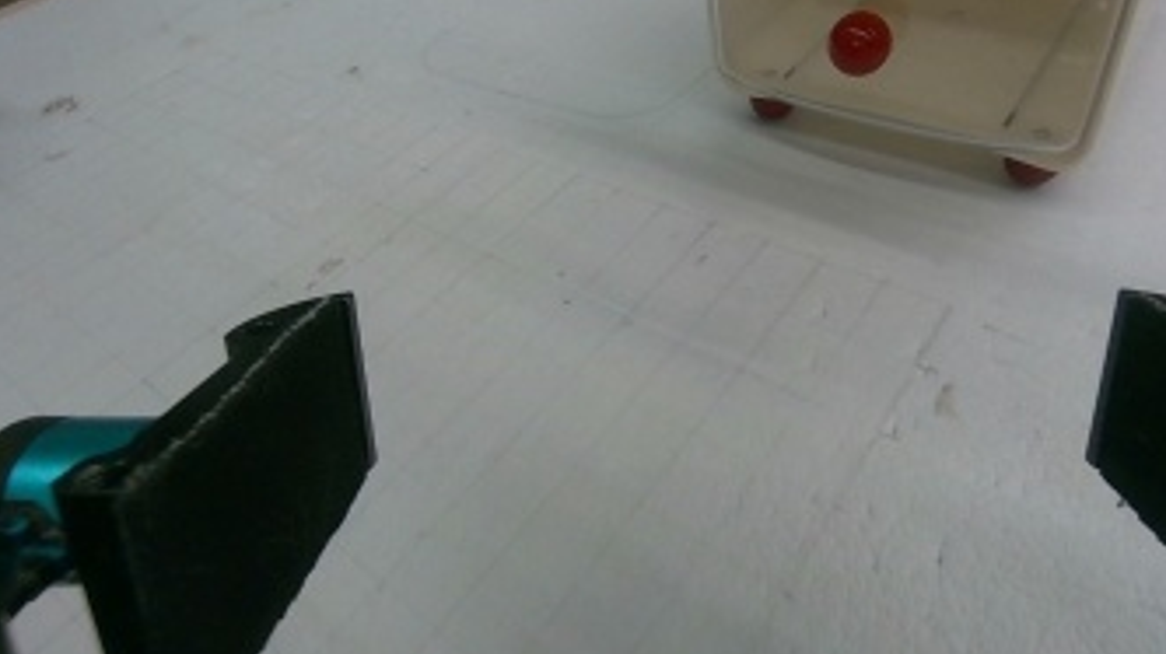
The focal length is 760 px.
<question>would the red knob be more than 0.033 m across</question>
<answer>No</answer>
